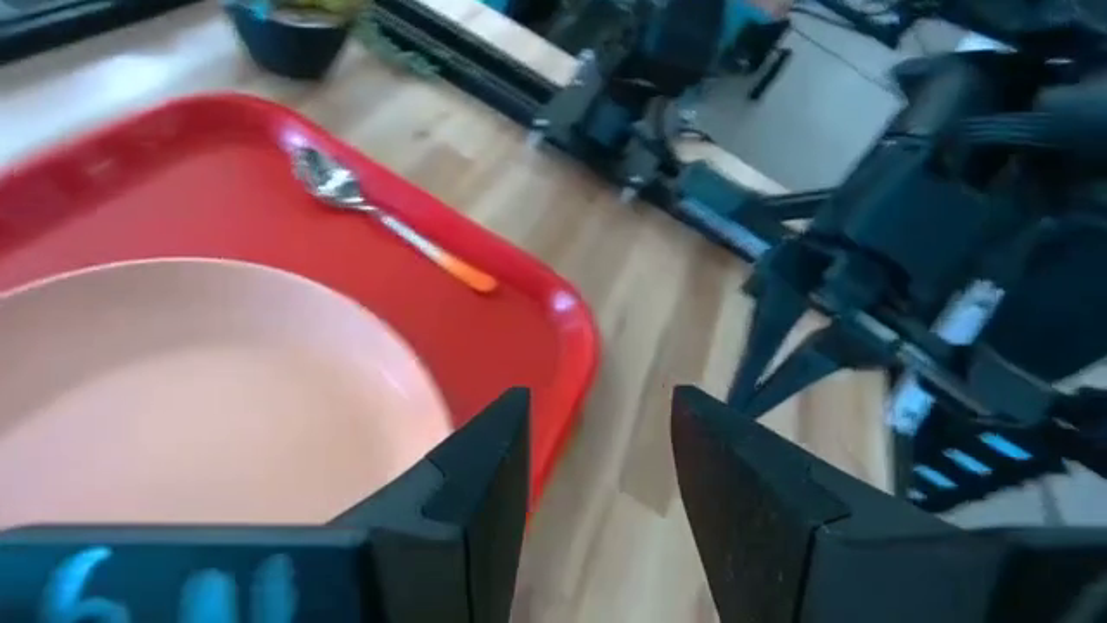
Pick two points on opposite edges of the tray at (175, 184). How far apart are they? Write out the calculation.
Actual span ~ 36.1 cm
Edges: (37, 156), (591, 377)
Span in the image = sqrt((591 - 37)**2 + (377 - 156)**2) = 596 px
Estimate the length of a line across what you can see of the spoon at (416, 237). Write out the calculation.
Actual span ~ 17.8 cm
Edges: (292, 158), (495, 287)
Span in the image = sqrt((495 - 292)**2 + (287 - 158)**2) = 241 px
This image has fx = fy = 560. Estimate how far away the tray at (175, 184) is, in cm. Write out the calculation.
Depth = focal length * actual span / span in the image = 560 * 36.1 / 596 = 33.9 cm
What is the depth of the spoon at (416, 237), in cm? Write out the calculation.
Depth = focal length * actual span / span in the image = 560 * 17.8 / 241 = 41.4 cm
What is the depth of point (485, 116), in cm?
55.6
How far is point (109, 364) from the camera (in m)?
0.289
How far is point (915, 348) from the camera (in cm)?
25.0
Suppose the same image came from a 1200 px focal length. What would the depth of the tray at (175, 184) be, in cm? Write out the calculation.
Depth = focal length * actual span / span in the image = 1200 * 36.1 / 596 = 72.7 cm
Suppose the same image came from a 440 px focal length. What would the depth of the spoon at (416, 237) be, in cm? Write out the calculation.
Depth = focal length * actual span / span in the image = 440 * 17.8 / 241 = 32.5 cm
